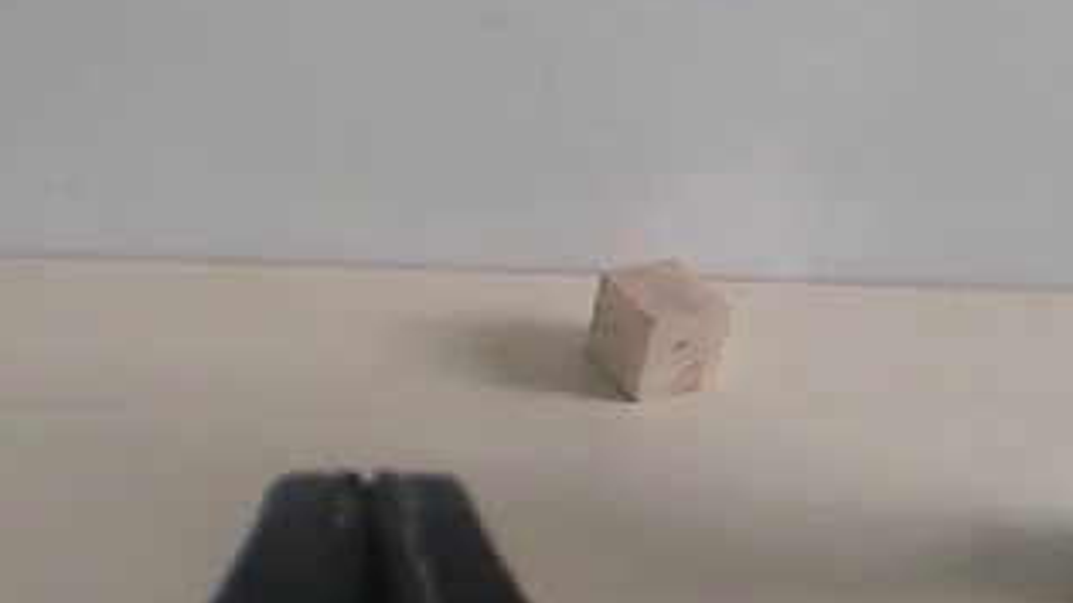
To fit around the small wood cube at <655, 315>, the fingers should spread 2.4 inches.
